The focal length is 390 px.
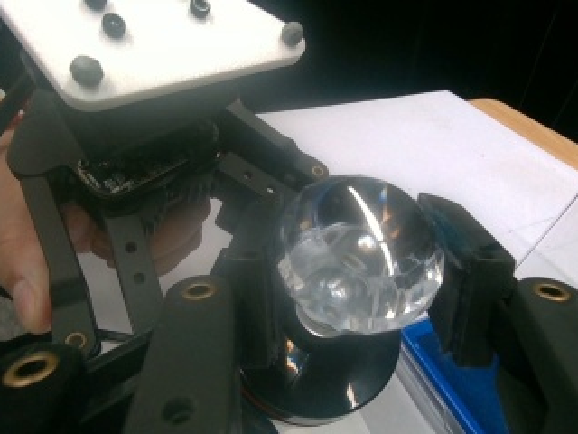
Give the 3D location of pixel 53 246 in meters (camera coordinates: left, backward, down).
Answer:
(0.067, -0.117, 0.008)

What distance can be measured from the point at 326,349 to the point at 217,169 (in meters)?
0.078

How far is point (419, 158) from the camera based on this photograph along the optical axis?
0.411 metres

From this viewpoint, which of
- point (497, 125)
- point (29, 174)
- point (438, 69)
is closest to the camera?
point (29, 174)

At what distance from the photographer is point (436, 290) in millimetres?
77

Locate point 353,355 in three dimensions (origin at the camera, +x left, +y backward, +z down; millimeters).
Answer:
(-16, -95, 34)

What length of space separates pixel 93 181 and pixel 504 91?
150.3cm

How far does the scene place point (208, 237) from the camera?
0.310 m

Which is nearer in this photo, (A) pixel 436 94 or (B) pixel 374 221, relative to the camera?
(B) pixel 374 221

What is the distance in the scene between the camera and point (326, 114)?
19.19 inches

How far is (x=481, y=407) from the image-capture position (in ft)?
0.632

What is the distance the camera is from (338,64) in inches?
40.30

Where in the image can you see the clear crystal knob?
(360, 252)

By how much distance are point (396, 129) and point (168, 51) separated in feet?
1.341

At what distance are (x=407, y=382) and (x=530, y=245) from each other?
17.5cm

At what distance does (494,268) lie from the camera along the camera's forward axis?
0.071 metres

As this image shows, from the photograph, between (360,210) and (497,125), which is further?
(497,125)

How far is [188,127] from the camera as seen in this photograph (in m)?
0.128
